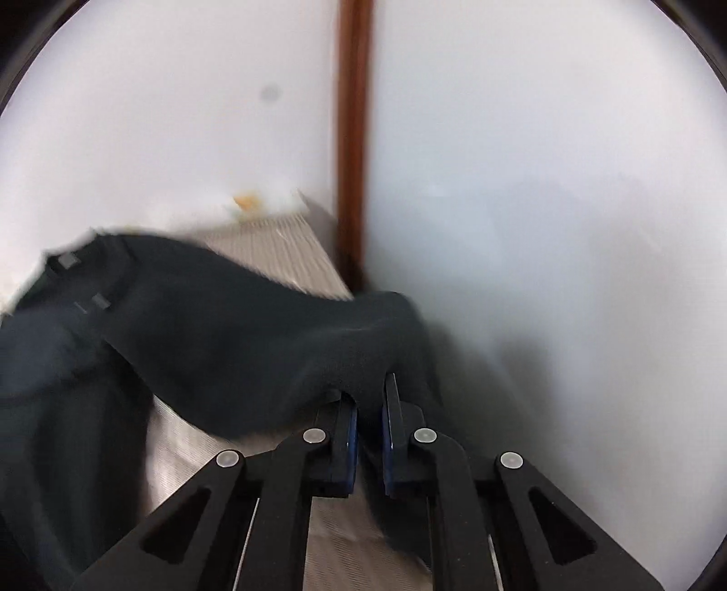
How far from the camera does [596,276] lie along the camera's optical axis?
17.6 cm

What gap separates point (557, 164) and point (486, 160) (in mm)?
87

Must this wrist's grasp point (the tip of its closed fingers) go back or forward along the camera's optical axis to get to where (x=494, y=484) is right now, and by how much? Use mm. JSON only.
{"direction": "back", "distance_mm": 71}

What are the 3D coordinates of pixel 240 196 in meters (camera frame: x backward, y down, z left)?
(-0.423, -0.190, 0.222)

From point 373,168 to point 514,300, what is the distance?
12.83 inches

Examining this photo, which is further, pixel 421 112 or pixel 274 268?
pixel 274 268

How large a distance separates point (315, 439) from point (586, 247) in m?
0.238

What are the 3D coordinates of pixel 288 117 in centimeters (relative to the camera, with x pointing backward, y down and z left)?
(-37.9, -31.2, 13.4)

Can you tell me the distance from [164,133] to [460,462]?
1.732 feet

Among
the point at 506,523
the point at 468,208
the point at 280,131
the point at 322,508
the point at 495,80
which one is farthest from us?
the point at 280,131

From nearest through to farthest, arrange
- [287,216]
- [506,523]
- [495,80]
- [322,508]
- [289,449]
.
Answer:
[506,523]
[289,449]
[322,508]
[495,80]
[287,216]

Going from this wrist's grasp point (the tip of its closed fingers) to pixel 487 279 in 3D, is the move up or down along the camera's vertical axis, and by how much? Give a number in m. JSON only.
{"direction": "up", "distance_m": 0.067}

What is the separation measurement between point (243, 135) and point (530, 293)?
464mm

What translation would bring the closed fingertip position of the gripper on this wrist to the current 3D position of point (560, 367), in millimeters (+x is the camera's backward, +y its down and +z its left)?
(-91, 20, -180)

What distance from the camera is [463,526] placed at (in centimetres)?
4.1

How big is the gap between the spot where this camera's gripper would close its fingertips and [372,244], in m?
0.416

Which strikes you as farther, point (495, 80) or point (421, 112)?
point (421, 112)

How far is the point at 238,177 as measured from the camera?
0.404 metres

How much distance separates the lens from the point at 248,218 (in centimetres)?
44.5

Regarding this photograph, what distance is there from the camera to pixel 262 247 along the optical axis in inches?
16.98

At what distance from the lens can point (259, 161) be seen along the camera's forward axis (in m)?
0.404

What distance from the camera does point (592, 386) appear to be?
0.189m

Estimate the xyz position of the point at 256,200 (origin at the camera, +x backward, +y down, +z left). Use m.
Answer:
(-0.441, -0.185, 0.198)

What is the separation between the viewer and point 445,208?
0.328 meters

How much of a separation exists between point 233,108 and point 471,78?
353 millimetres

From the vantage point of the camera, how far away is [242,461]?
0.203 feet

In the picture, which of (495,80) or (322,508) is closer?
(322,508)
